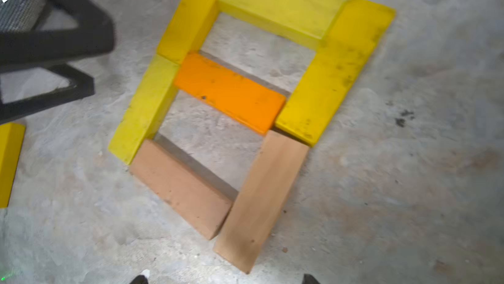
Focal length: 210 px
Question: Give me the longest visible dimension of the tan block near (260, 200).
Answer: 9.1 centimeters

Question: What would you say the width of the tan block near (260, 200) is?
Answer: 3.1 centimeters

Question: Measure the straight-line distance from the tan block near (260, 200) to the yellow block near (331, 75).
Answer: 9.2 centimeters

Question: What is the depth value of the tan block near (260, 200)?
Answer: 14.4 centimeters

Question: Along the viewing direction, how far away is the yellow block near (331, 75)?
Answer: 13.8 centimeters

